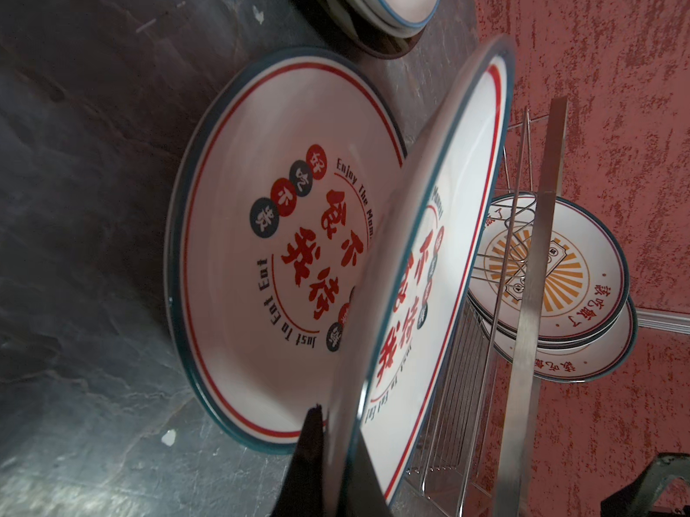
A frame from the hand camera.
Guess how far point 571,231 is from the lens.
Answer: I'd estimate 0.378 meters.
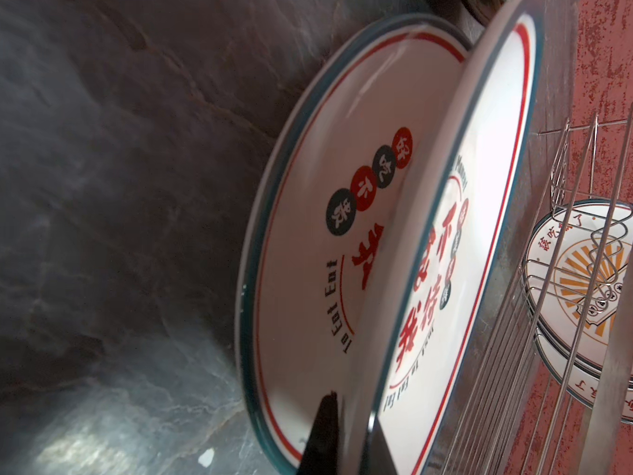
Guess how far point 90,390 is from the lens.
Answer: I'd estimate 0.088 meters.
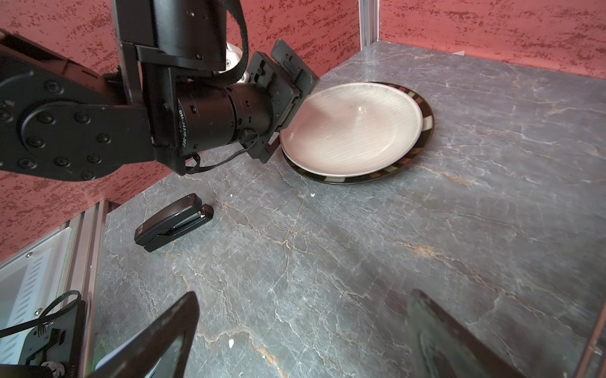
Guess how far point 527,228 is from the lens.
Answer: I'd estimate 0.205 meters.
